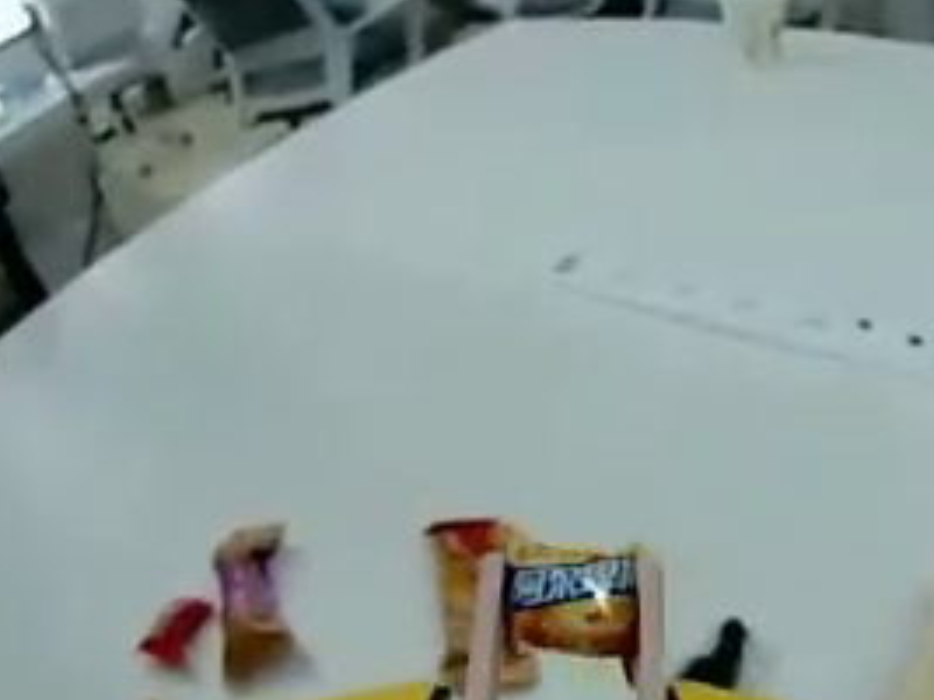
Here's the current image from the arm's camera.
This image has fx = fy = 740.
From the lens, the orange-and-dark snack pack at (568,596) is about 0.12 m away.
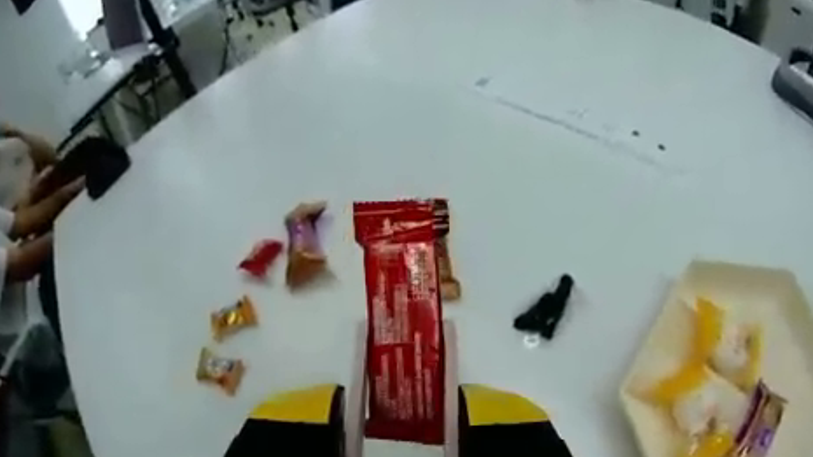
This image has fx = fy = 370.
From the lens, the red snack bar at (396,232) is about 0.14 m away.
